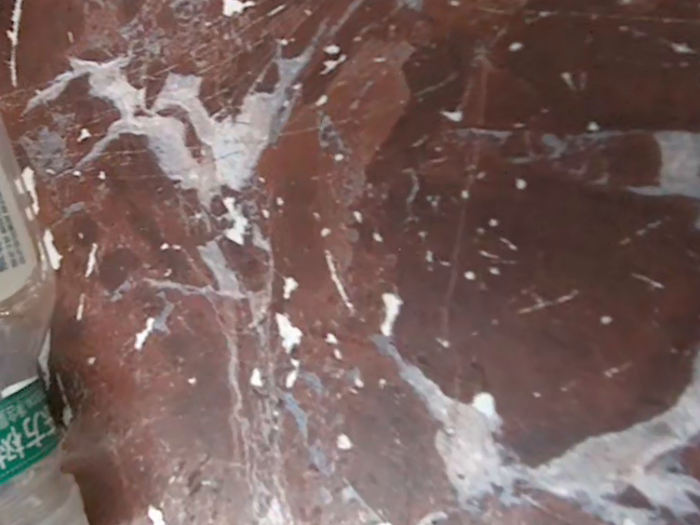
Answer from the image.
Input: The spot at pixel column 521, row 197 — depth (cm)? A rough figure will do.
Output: About 19 centimetres
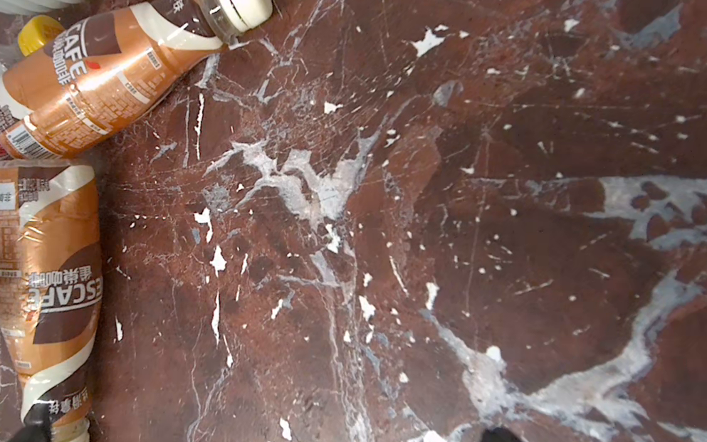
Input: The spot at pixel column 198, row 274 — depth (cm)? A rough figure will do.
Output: About 25 centimetres
